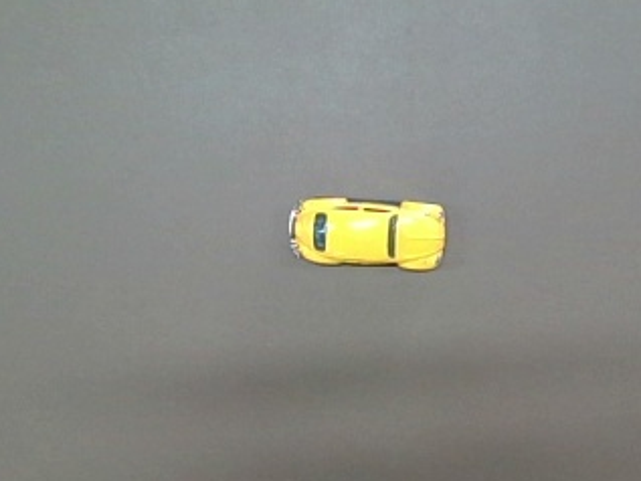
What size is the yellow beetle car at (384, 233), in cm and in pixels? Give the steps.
Real size: about 11.0 cm
Edges: (289, 228), (446, 237)
Size in the image = sqrt((446 - 289)^2 + (237 - 228)^2) = 157 px
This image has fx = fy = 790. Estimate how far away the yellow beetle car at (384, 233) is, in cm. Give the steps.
Depth = focal length * real size / size in the image = 790 * 11.0 / 157 = 55.4 cm
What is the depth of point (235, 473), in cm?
60.4
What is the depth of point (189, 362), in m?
0.584
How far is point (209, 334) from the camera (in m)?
0.580
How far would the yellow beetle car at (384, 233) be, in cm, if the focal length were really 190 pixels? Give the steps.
Depth = focal length * real size / size in the image = 190 * 11.0 / 157 = 13.3 cm
